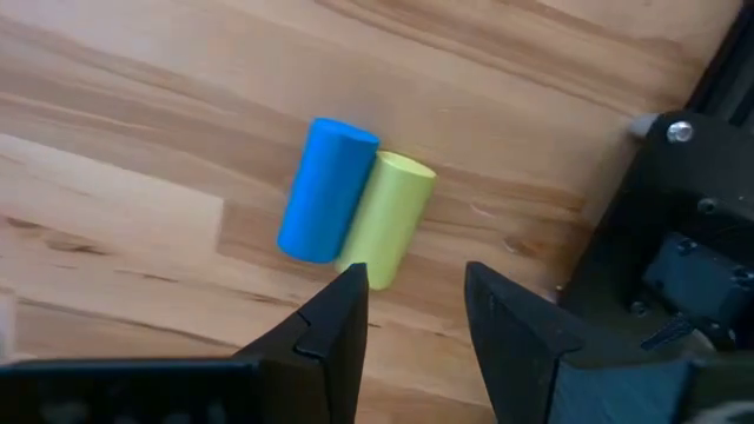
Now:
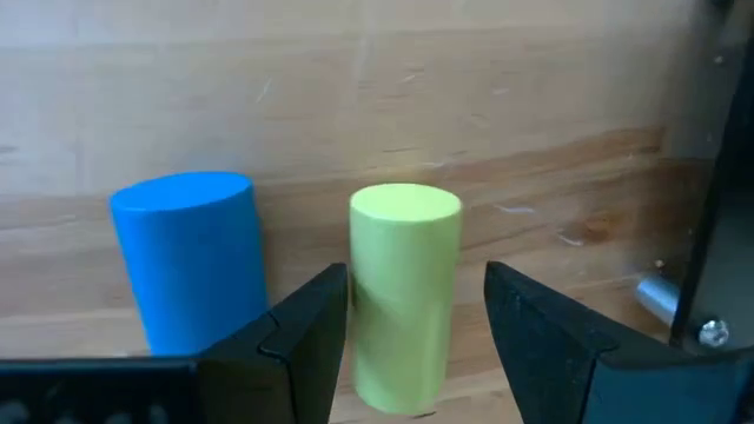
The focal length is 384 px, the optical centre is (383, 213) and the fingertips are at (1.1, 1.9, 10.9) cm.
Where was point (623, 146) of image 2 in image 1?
[559, 200]
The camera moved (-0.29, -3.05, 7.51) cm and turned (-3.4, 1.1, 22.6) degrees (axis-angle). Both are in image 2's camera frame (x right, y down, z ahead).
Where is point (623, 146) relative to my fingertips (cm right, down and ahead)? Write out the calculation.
Same point in image 1: (559, 200)
Lens distortion: small
With the camera's turn undone = (559, 200) rotated by (3.4, -1.1, -22.6) degrees = (529, 113)
Disparity in x = 529 - 623 = -94 px
Pixels from centre = 529 - 383 = 146 px
Depth = (focal length · move right - pixels from centre · move ahead) / disparity = (384 · (-0.29) - 146 · 7.51) / (-94) = (-111.36 - 1096.46) / (-94) = -1207.82 / (-94) = 12.8 cm
Right of the camera = (x - centre x) · depth / focal length = (623 - 383) · 12.8 / 384 = 8.0 cm
Down from the camera = (y - centre y) · depth / focal length = (146 - 213) · 12.8 / 384 = -2.2 cm
Offset = (right, down, depth) - fingertips = (8.0, -2.2, 12.8) - (1.1, 1.9, 10.9) = (6.9, -4.1, 1.9) cm
Would the fingertips close on that exact spot? no
